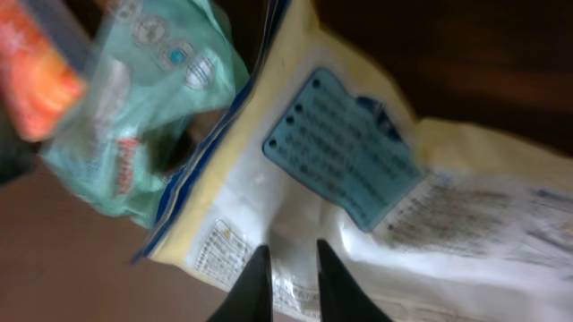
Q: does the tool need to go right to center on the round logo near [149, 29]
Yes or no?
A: no
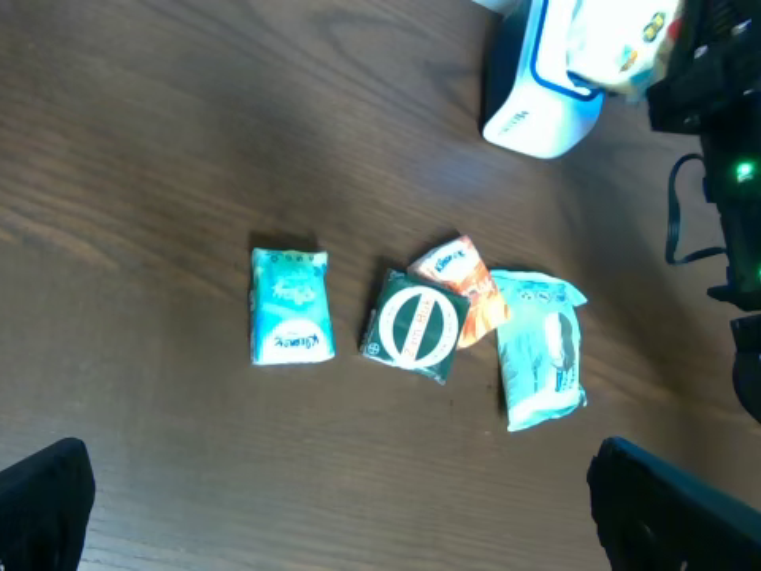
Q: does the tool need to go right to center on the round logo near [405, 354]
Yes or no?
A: yes
